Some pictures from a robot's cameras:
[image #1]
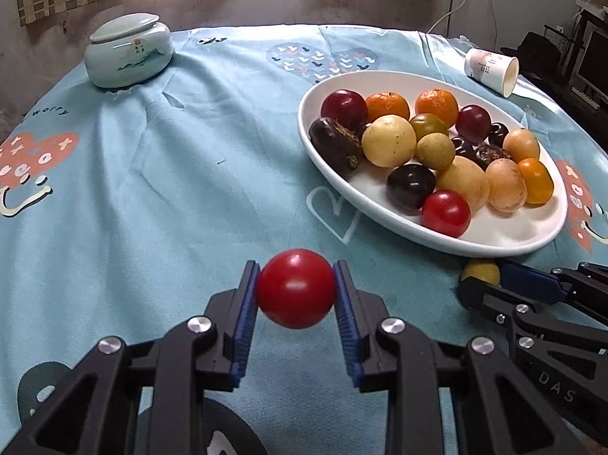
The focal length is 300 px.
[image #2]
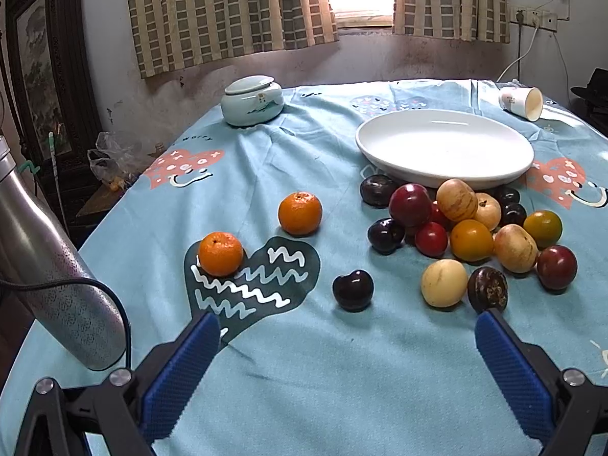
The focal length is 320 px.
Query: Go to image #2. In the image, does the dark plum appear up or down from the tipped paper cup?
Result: down
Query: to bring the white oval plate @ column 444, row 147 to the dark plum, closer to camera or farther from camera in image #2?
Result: closer
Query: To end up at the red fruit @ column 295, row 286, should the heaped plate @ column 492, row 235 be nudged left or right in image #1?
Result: left
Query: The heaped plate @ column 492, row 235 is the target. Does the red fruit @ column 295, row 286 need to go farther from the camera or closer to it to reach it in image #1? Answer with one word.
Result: farther
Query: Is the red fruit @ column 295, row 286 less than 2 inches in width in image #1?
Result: Yes
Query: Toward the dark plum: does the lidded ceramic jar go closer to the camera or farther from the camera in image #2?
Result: closer
